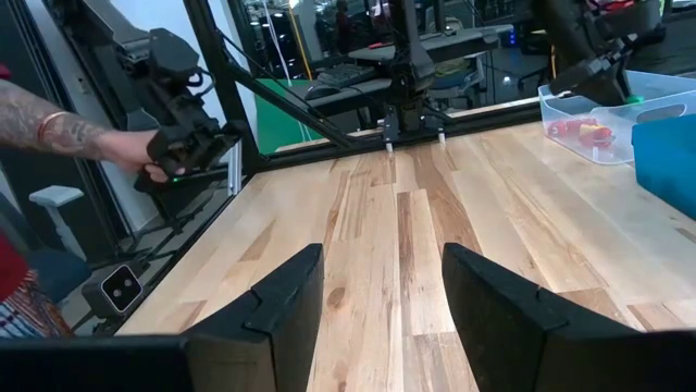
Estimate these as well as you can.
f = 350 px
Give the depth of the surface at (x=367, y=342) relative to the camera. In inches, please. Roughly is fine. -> I'd say 12 inches.
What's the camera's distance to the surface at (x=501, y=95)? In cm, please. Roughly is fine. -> Close to 346 centimeters.
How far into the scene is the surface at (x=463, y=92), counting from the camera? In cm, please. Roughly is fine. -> It's roughly 349 centimeters from the lens.
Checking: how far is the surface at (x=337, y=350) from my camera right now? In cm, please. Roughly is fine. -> Estimated at 30 centimeters.
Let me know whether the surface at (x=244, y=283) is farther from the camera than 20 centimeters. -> Yes
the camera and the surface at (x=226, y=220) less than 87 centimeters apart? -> Yes
